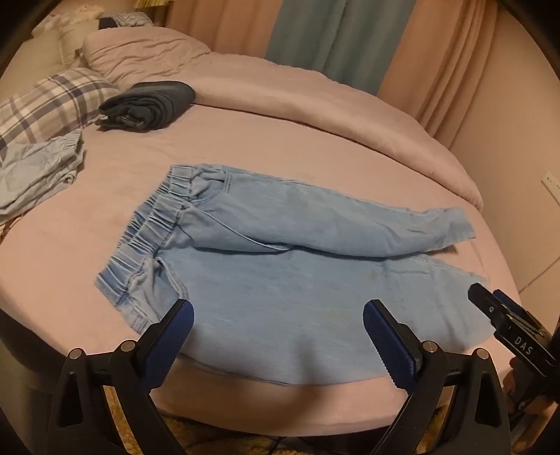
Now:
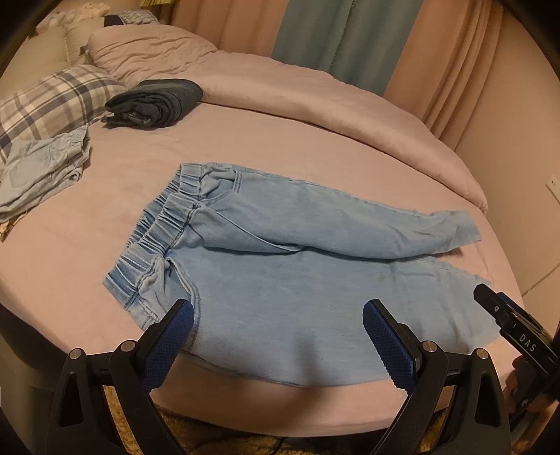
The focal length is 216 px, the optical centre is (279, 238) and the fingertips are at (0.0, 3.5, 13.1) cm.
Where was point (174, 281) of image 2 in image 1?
[163, 280]
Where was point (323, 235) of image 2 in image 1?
[312, 234]
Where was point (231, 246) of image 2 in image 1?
[219, 246]
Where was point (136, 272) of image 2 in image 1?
[126, 272]
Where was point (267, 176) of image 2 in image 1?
[257, 176]
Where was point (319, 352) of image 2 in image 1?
[311, 351]
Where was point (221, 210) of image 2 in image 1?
[211, 211]
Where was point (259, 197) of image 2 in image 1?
[249, 197]
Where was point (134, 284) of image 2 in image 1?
[124, 284]
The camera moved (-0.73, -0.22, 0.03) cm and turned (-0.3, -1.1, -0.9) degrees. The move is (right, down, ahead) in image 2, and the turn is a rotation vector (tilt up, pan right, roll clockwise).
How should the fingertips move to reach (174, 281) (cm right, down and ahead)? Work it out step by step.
Match in image 1: (163, 280)
Lens distortion: too large to triangulate
Depth ≈ 17.2 cm
Right of the camera ≈ -9.2 cm
Down from the camera ≈ 3.8 cm
Offset = (right, down, depth) - fingertips = (-9.2, 3.8, 17.2) - (0.0, 3.5, 13.1) = (-9.2, 0.3, 4.1) cm
Would the fingertips close on that exact spot? no
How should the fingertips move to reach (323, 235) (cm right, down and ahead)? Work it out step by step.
Match in image 1: (312, 234)
Lens distortion: small
Without the rotation = (312, 234) rotated by (0.3, 1.1, 0.9) degrees = (316, 233)
Disparity in x = 316 - 323 = -7 px, too small to triangulate
Depth ≈ 25.5 cm
Right of the camera = (x - centre x) * depth / focal length = (323 - 279) * 25.5 / 216 = 5.2 cm
Down from the camera = (y - centre y) * depth / focal length = (235 - 238) * 25.5 / 216 = -0.4 cm
Offset = (right, down, depth) - fingertips = (5.2, -0.4, 25.5) - (0.0, 3.5, 13.1) = (5.2, -3.9, 12.4) cm
Would the fingertips close on that exact spot? no
